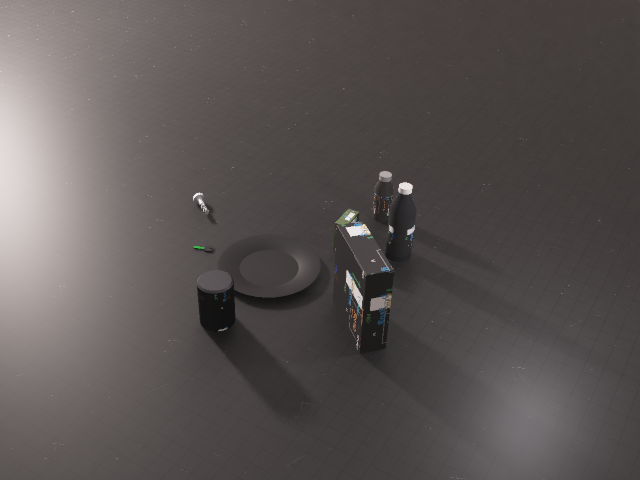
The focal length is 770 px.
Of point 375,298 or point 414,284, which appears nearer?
point 375,298

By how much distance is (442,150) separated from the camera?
7.316 ft

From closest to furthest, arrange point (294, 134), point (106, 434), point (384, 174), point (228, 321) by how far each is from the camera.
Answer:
1. point (106, 434)
2. point (228, 321)
3. point (384, 174)
4. point (294, 134)

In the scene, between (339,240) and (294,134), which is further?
(294,134)

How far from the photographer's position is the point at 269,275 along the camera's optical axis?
173.0 cm

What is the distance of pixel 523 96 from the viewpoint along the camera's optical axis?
2.54 meters

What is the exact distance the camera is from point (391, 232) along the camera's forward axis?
5.758 feet

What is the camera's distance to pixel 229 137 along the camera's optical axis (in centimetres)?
225.4

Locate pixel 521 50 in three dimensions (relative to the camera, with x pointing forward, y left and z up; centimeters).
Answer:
(286.8, -75.3, 70.8)

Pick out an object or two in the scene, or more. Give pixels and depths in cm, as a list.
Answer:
- bottle [383, 197]: 187.8 cm

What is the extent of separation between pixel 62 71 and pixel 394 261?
1.45 metres

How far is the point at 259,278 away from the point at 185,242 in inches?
9.00

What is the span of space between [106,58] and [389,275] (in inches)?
66.23

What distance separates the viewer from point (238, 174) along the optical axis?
6.847ft

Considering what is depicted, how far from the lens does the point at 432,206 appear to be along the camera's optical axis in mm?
1988

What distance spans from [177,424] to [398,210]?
67.5 centimetres

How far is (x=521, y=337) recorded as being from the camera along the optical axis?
159.6 centimetres

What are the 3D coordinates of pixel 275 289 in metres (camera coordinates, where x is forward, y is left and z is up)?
(1.681, 0.098, -0.108)
